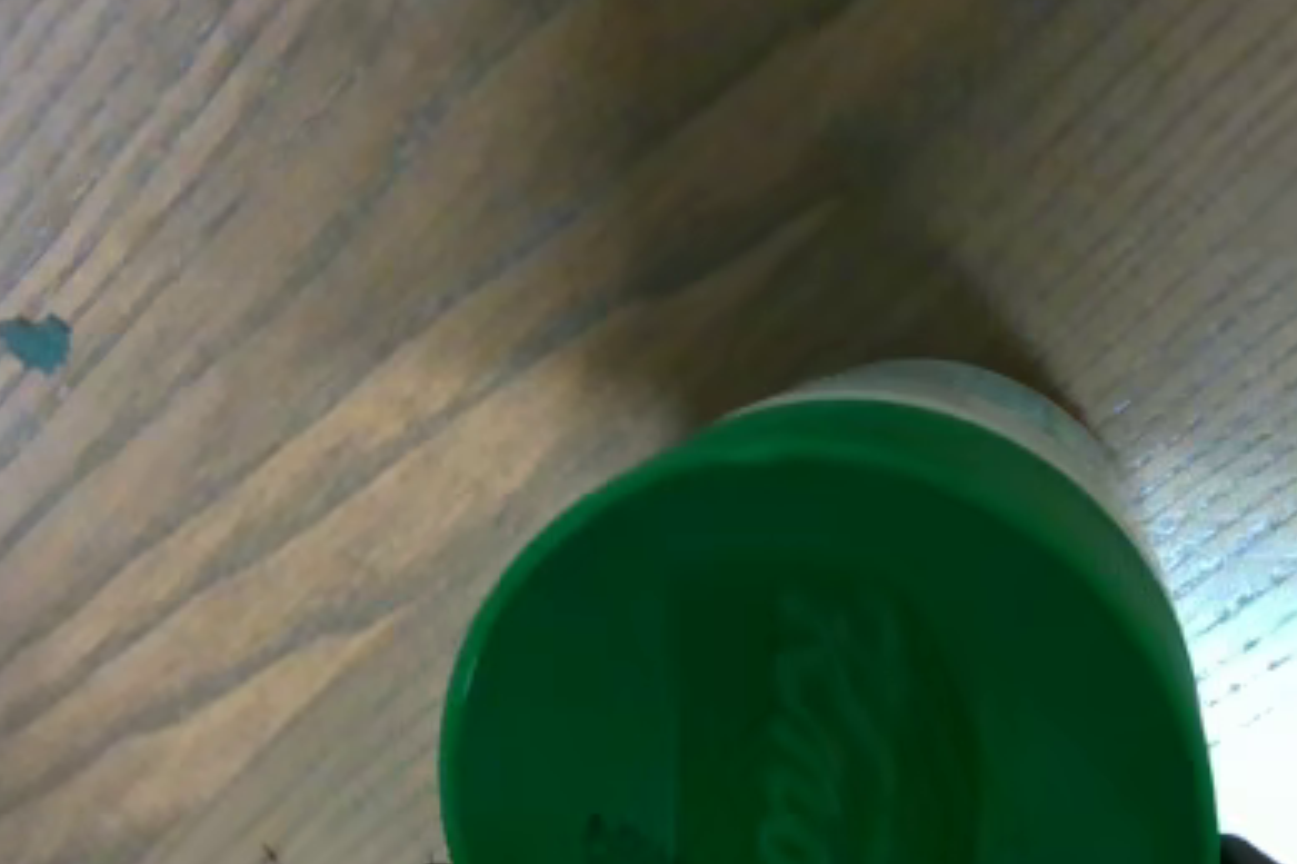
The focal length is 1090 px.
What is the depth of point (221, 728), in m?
0.20
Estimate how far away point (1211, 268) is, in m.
0.15
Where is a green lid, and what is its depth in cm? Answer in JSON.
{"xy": [831, 788], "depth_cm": 8.3}
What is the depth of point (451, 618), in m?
0.19
